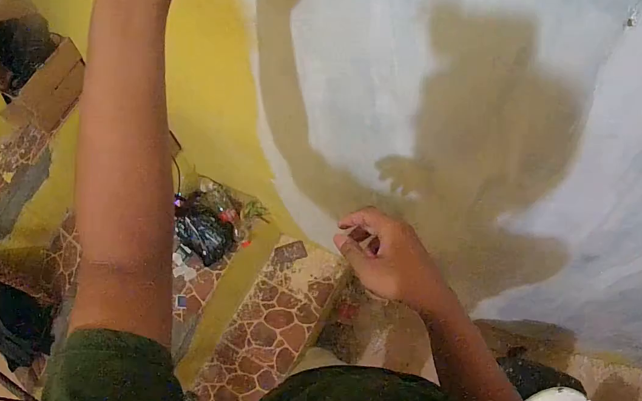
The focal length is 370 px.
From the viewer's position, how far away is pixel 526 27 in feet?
1.05

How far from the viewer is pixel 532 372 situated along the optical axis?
95.3 centimetres

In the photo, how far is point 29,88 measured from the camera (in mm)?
993

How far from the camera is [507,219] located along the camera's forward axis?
2.230ft

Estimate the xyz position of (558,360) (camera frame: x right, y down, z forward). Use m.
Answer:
(1.016, 0.738, 1.282)

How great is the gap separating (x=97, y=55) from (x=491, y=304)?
1260 millimetres

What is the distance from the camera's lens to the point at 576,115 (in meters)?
0.38

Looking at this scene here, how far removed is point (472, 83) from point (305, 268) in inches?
44.78

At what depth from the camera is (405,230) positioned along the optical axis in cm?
38.5

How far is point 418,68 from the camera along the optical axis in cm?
46.0

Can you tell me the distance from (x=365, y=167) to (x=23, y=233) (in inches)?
44.76

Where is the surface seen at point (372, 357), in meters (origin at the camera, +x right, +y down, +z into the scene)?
(0.206, 0.661, 1.457)

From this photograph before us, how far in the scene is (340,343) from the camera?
142.9cm

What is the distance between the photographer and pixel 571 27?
288 mm

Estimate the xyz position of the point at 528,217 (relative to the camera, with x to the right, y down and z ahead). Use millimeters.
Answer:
(401, 41, 644)

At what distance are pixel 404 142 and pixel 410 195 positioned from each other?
0.17m
